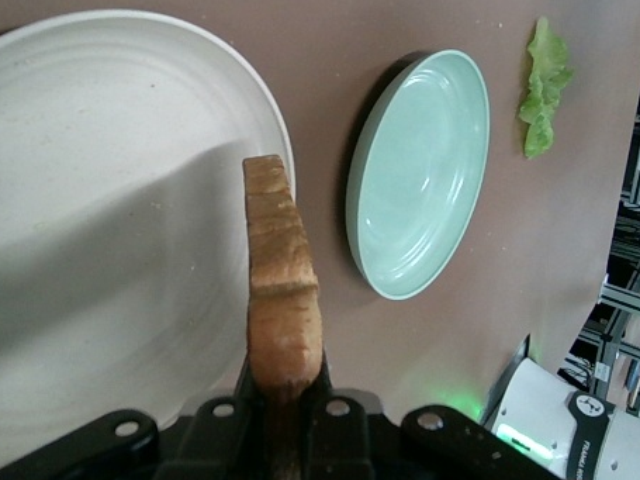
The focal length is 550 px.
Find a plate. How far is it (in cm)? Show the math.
Pixel: (419, 161)
Edges: (389, 297), (443, 51)
Apparent size = √((443 − 389)² + (297 − 51)²) = 252 px
True size ≈ 19.6 cm
Depth = focal length × true size ÷ apparent size = 550 × 19.6 ÷ 252 = 42.8 cm
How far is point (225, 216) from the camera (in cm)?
28.9
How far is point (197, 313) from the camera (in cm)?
28.7
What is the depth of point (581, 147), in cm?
91.9
